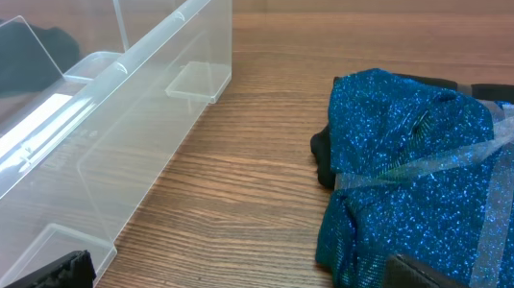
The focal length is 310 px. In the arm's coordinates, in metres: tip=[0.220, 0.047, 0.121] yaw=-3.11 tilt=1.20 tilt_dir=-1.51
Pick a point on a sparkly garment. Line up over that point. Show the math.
Sparkly garment: pixel (401, 119)
Where the gripper would land: below the image
Gap right in the image ≈ 0.107 m
Gap up in the image ≈ 0.122 m
Image right, in the arm's axes = (cos(yaw), sin(yaw)) = (cos(-3.11), sin(-3.11)) = (-1.000, -0.032)
Image up, in the arm's axes = (-sin(yaw), cos(yaw)) = (0.032, -1.000)
Move = gap right · image right + gap up · image up = 0.107 · (-1.000, -0.032) + 0.122 · (0.032, -1.000) = (-0.103, -0.125) m
Goal = tip + move = (0.220, 0.047) + (-0.103, -0.125) = (0.117, -0.078) m
Distance to move = √((-0.103)² + (-0.125)²) = 0.162 m
Lined up before moving (within 0.02 m)? 0.162 ≥ 0.02, so no
